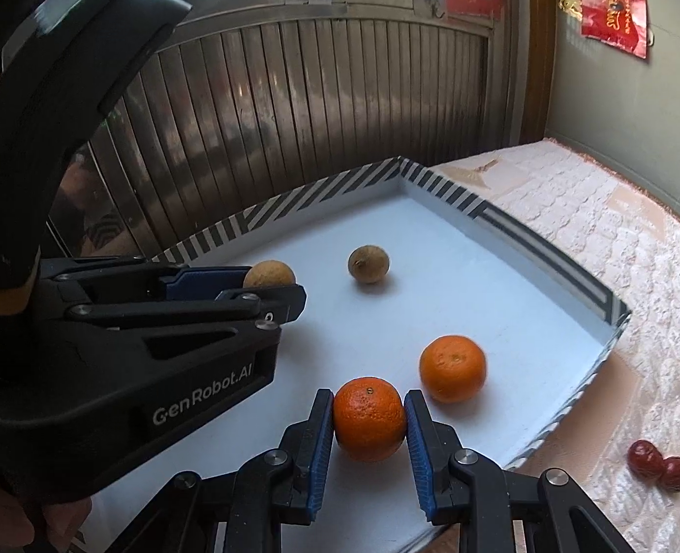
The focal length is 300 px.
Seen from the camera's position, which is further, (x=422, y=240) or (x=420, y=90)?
(x=420, y=90)

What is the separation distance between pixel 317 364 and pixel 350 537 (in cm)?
8.9

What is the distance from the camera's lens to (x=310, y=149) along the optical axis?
1.195ft

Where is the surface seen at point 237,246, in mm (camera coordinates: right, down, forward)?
(-80, -25, 229)

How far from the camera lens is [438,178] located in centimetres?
22.8

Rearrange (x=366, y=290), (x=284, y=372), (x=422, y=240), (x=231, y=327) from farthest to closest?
(x=422, y=240)
(x=366, y=290)
(x=284, y=372)
(x=231, y=327)

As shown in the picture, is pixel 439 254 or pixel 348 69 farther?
pixel 348 69

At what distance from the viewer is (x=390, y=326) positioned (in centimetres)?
16.6

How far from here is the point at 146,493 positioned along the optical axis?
0.345ft

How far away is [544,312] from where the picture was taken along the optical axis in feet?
0.523

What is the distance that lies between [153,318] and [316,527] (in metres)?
0.103

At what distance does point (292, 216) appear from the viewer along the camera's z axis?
23.9 centimetres

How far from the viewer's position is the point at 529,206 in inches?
10.09

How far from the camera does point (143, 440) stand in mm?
41

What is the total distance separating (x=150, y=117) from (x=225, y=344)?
11.39 inches

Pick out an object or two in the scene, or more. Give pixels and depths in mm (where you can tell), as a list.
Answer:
- white tray (459,278): 188 mm
- quilted cloth (631,293)

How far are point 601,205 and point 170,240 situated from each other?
1.675 feet

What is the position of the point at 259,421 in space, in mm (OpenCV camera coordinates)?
(-41, 70, 133)
